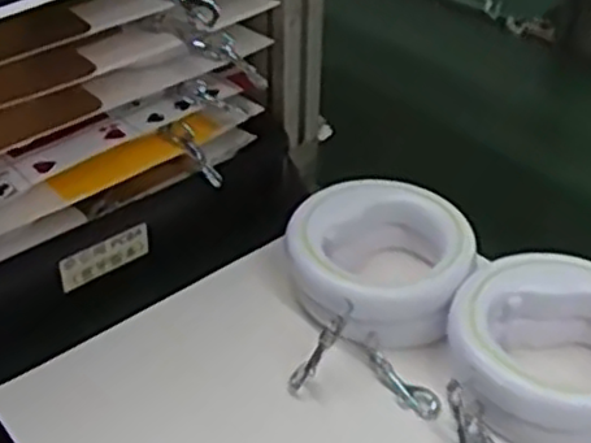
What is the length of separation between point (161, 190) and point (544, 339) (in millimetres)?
295

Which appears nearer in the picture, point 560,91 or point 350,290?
point 350,290

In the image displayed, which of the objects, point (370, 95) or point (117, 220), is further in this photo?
point (370, 95)

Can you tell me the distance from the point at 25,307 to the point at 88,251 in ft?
0.205

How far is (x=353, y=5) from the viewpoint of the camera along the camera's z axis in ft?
3.679

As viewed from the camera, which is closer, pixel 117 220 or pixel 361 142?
pixel 117 220

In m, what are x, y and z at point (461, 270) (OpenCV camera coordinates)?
(0.111, 0.033, 0.580)

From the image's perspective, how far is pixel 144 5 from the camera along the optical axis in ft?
1.820

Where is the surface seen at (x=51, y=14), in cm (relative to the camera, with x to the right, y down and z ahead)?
(-15.2, -12.9, 50.6)

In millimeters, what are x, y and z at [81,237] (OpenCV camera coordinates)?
(-155, 11, 593)

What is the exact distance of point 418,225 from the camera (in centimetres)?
67.5

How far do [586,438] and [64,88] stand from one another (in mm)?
393

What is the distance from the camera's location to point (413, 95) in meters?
1.216

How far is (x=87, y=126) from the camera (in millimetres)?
592

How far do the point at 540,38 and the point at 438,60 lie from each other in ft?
0.665

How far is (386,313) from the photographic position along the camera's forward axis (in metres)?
0.584

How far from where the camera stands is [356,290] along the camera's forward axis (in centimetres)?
57.9

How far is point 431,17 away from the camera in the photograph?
1147 mm

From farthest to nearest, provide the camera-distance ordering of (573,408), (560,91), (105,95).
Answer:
(560,91)
(105,95)
(573,408)

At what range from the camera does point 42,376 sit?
58.7 centimetres

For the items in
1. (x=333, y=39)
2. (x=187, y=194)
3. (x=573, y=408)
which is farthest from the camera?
(x=333, y=39)

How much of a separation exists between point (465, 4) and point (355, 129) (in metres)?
0.230

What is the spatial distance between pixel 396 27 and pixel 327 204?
581 millimetres
